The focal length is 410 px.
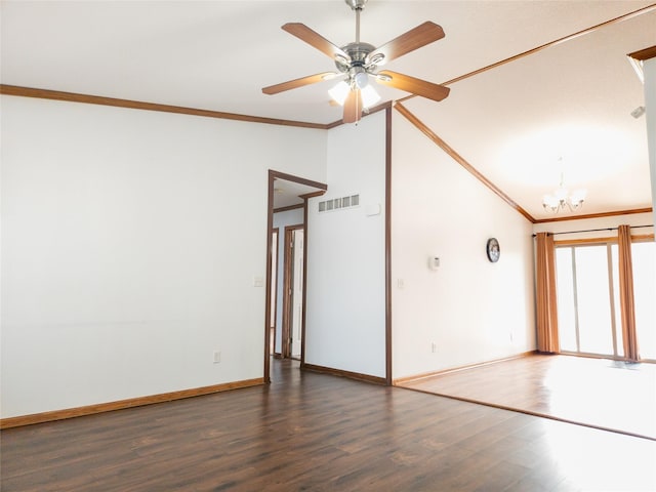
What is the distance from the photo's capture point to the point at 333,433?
122 inches

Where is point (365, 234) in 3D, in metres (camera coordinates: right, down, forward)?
(0.47, -0.15, 5.12)

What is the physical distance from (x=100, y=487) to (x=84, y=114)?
3.10m

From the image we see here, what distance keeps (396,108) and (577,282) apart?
5271 millimetres

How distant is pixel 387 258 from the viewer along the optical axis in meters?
4.82

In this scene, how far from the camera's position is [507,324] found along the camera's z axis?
7.09 meters

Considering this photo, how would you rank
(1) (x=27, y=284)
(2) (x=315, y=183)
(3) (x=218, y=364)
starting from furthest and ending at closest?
(2) (x=315, y=183) > (3) (x=218, y=364) > (1) (x=27, y=284)

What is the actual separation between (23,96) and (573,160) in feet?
21.8

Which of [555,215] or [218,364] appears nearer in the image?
[218,364]

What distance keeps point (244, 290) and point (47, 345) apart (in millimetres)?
1893

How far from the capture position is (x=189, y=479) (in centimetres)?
233

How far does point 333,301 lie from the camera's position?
5383mm

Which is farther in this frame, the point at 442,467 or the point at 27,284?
the point at 27,284

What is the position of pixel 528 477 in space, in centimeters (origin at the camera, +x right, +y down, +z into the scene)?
(117, 135, 240)

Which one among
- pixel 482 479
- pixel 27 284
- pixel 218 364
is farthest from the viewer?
pixel 218 364

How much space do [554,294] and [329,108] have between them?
578cm

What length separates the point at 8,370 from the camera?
10.6 feet

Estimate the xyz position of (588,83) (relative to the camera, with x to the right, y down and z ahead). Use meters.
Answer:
(2.79, -1.74, 4.39)

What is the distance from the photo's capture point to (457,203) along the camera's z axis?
6145mm

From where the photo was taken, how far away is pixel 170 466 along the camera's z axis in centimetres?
249

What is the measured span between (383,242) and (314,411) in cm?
213

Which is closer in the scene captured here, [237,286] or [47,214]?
[47,214]

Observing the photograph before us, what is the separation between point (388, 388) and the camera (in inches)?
178
